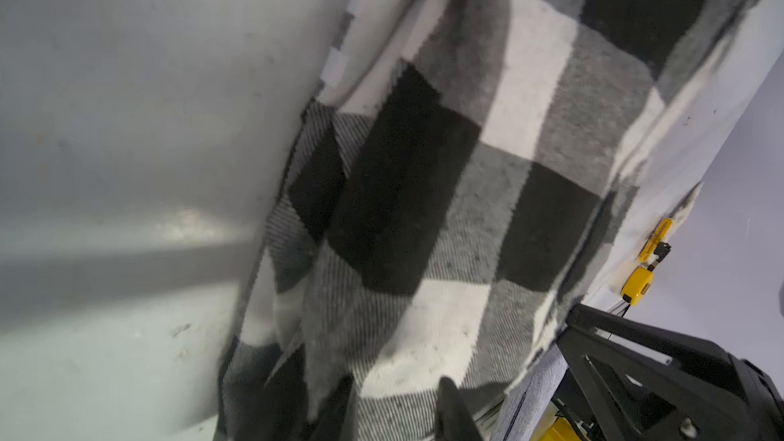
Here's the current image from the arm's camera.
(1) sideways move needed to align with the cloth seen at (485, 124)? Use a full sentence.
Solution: For the fingers to line up with the cloth seen at (485, 124), the hand should shift 2.1 centimetres right.
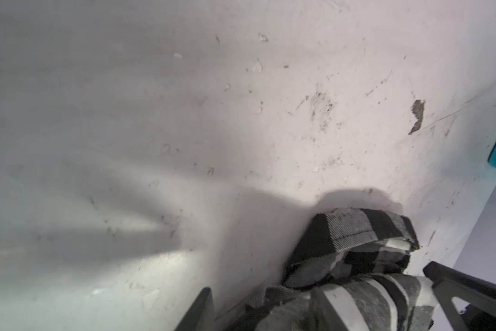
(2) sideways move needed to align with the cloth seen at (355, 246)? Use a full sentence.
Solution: For the fingers to line up with the cloth seen at (355, 246), the hand should shift 6.2 centimetres right.
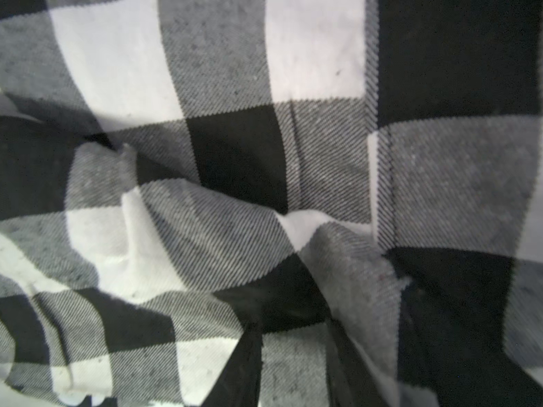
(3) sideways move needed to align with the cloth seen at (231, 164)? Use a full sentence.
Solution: For the fingers to line up with the cloth seen at (231, 164), the hand should shift 2.2 centimetres left.
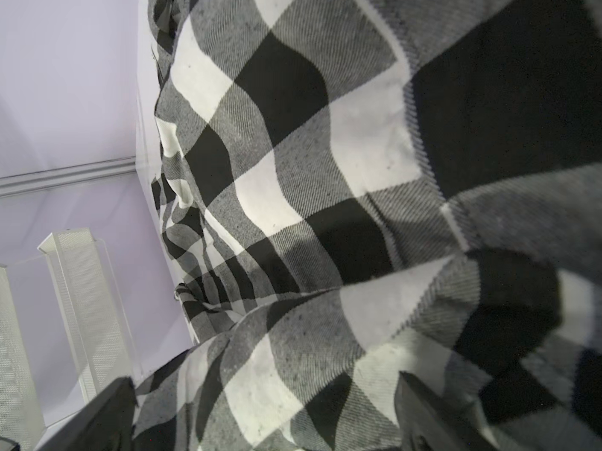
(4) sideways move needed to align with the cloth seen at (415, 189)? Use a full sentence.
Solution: For the fingers to line up with the cloth seen at (415, 189), the hand should shift 5.1 centimetres right.
